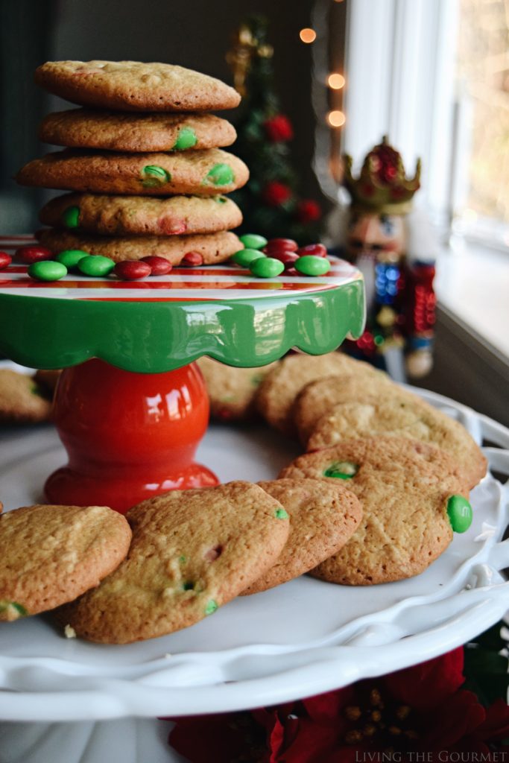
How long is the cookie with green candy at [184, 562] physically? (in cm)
7.6 centimeters
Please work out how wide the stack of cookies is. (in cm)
8.2 centimeters
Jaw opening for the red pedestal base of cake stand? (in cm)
6.6 centimeters
